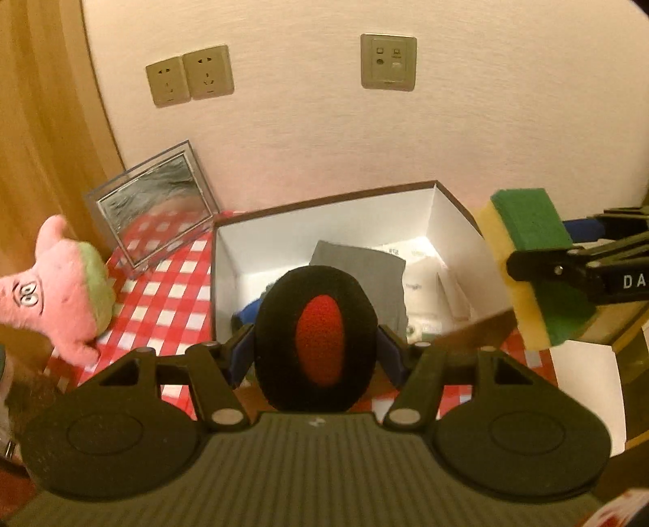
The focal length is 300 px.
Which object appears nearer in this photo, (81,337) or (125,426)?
(125,426)

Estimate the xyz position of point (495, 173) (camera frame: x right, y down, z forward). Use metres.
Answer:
(0.330, -0.155, 0.473)

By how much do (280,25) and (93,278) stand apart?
18.70 inches

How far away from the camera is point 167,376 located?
0.086 m

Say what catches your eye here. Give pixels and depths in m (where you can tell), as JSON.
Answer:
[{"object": "grey cloth", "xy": [361, 276]}, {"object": "pink star plush", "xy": [61, 292], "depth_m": 0.308}, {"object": "red checked tablecloth", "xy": [162, 284], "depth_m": 0.473}, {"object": "sponge", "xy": [523, 219], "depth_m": 0.162}, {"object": "open white box", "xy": [325, 201], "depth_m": 0.414}]

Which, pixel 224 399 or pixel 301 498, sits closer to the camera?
pixel 301 498

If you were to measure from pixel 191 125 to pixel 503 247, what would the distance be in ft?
1.755

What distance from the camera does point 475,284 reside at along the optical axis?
382mm

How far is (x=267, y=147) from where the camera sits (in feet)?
1.679

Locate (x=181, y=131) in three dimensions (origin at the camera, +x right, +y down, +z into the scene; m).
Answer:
(-0.259, -0.241, 0.502)

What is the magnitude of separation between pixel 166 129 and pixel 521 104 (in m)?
0.650

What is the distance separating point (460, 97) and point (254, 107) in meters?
0.342

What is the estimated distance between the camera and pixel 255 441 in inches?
2.06

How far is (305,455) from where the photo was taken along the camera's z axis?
0.049 metres

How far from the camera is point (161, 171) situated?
1.544 feet

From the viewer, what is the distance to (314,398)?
0.134 meters

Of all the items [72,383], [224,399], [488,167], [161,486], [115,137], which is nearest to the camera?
[161,486]

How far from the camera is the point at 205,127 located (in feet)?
1.618
